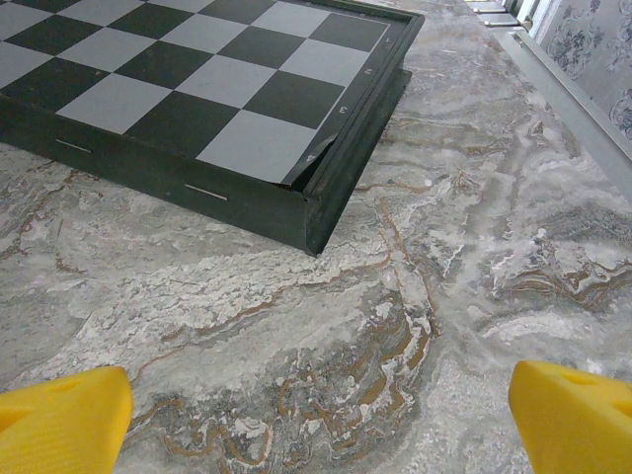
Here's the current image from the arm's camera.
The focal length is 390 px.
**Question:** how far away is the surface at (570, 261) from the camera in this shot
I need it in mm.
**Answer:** 186 mm from the camera.

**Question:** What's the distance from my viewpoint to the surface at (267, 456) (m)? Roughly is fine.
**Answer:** 0.13 m or so.

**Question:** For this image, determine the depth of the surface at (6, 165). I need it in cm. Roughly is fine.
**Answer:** 22 cm from the camera.

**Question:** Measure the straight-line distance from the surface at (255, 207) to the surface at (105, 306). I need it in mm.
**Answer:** Roughly 78 mm.

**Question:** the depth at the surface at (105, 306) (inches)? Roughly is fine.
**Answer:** Close to 7 in.

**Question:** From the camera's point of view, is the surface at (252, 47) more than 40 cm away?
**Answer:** No.

